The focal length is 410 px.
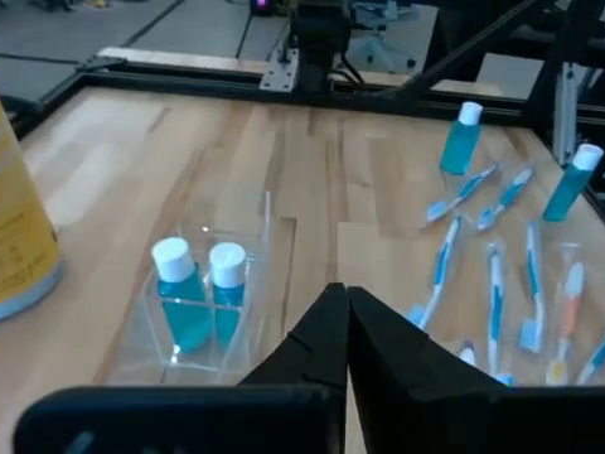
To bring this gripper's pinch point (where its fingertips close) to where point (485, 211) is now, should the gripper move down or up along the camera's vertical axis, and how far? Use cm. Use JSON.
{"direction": "up", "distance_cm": 3.8}

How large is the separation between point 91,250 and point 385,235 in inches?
11.42

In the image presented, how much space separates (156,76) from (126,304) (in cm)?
46.0

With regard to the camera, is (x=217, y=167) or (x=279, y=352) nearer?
(x=279, y=352)

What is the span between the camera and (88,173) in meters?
0.478

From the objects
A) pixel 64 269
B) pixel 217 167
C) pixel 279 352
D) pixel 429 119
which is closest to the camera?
pixel 279 352

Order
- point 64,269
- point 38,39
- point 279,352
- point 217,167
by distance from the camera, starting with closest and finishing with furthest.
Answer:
1. point 279,352
2. point 64,269
3. point 217,167
4. point 38,39

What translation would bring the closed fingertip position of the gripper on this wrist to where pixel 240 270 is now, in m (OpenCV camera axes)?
(-0.051, 0.007, 0.150)

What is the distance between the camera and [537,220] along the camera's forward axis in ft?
1.534

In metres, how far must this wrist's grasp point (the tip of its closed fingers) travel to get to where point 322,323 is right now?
0.030

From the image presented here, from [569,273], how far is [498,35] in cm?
36.8

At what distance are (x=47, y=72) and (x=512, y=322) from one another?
3.105 meters

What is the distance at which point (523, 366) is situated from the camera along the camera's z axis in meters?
0.316

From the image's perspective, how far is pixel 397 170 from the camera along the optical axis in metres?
0.527

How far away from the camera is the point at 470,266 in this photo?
1.311 ft

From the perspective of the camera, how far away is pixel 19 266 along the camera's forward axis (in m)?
0.308

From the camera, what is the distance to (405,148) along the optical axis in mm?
575

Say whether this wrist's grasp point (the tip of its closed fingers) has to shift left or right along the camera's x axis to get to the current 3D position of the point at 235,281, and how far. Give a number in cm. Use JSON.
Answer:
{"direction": "left", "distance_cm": 5.5}

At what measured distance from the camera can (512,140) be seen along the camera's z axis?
61.6 cm

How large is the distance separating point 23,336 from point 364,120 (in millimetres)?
510

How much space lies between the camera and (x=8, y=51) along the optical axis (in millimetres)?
2835

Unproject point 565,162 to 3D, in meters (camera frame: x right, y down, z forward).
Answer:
(0.375, -0.093, 0.573)

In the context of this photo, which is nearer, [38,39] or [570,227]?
[570,227]

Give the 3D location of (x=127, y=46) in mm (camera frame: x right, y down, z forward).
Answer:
(-1302, -1350, 3057)

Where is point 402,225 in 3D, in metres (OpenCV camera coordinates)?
(0.109, -0.002, 0.444)

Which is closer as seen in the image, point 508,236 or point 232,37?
point 508,236

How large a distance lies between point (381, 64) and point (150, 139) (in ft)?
9.201
